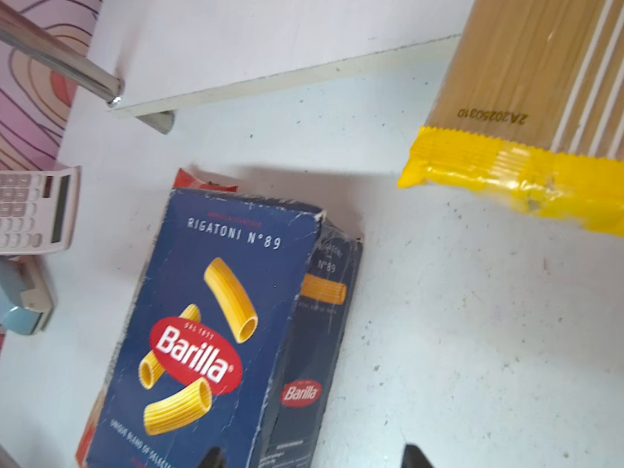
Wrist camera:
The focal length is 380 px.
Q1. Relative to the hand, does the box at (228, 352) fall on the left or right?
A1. My answer: left.

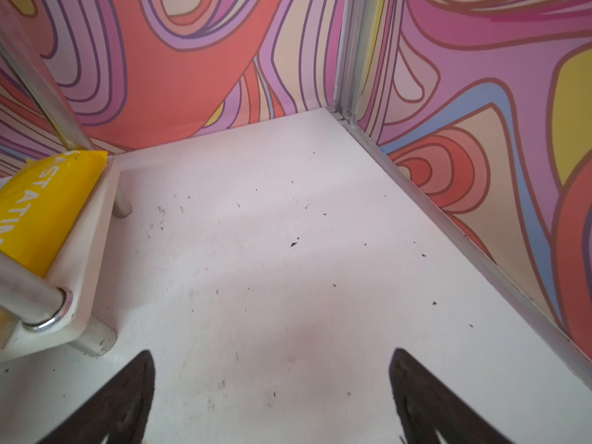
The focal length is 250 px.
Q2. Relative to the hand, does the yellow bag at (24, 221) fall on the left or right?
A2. My answer: left.

